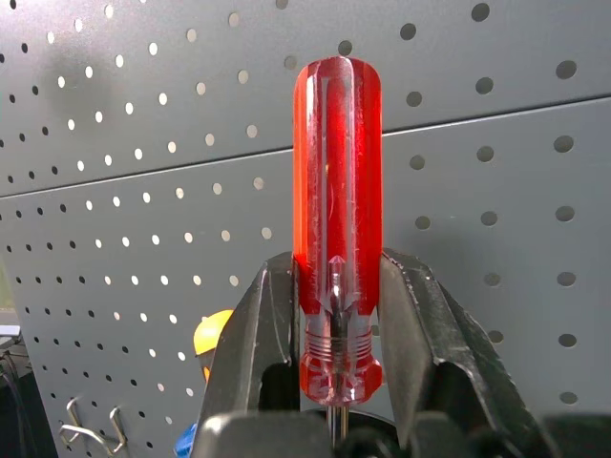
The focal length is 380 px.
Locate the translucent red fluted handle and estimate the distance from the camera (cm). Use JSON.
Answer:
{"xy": [338, 230], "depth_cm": 9.4}

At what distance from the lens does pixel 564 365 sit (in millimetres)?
142

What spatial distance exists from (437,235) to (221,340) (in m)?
0.106

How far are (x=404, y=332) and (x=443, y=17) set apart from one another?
11.6 centimetres

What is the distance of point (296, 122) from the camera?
10.2 cm

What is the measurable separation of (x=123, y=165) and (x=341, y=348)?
177 mm

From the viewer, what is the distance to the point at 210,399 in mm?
61

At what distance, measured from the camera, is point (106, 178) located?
0.733 feet

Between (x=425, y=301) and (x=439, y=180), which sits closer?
(x=425, y=301)

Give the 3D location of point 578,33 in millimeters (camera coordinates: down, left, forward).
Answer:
(-63, -87, 118)

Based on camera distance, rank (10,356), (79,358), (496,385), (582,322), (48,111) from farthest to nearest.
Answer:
(10,356)
(79,358)
(48,111)
(582,322)
(496,385)

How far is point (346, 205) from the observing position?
9.4cm

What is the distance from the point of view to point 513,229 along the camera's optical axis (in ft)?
0.455

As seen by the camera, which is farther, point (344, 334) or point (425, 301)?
point (344, 334)

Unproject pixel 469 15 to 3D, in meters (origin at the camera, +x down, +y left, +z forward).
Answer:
(-0.075, -0.057, 0.129)

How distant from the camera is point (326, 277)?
0.308ft

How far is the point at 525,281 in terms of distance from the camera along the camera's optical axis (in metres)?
0.141

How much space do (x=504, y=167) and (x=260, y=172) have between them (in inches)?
4.06
